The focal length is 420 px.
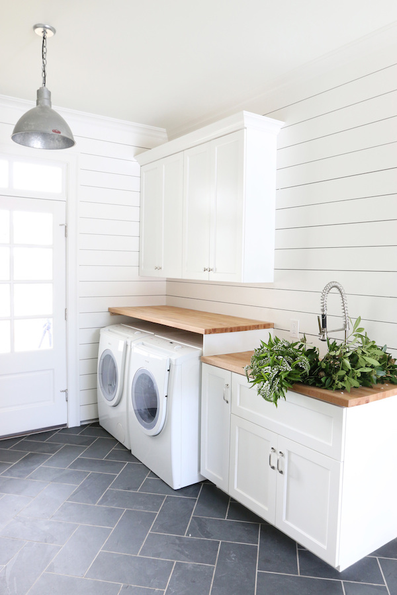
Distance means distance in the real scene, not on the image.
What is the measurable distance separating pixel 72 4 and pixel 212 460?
8.49ft

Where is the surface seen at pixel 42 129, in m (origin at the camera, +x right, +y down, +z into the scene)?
(-0.76, -0.81, 2.06)

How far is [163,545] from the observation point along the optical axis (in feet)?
7.07

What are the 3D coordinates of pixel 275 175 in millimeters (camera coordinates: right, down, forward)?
(524, -830, 2881)

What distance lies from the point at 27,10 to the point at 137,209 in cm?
195

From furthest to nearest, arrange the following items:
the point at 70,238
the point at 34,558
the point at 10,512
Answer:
1. the point at 70,238
2. the point at 10,512
3. the point at 34,558

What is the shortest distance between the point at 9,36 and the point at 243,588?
3020 millimetres

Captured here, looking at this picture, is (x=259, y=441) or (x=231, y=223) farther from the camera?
(x=231, y=223)

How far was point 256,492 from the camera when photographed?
229 centimetres

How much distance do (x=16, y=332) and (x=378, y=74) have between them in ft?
10.1

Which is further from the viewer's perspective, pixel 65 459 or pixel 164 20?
pixel 65 459

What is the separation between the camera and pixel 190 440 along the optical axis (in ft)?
8.87

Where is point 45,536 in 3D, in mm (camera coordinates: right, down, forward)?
(-795, 1247, 2209)

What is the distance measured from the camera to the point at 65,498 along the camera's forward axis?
2559mm

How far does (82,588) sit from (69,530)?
17.5 inches

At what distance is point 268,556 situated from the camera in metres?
2.07

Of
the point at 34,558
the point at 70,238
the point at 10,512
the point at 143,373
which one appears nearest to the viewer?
the point at 34,558

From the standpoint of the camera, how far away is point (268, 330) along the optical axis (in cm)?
295

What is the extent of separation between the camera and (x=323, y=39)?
7.52ft

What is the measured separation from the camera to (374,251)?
2301mm

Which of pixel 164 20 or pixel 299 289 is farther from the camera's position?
pixel 299 289

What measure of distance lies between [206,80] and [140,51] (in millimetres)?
534

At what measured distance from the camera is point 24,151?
10.9ft
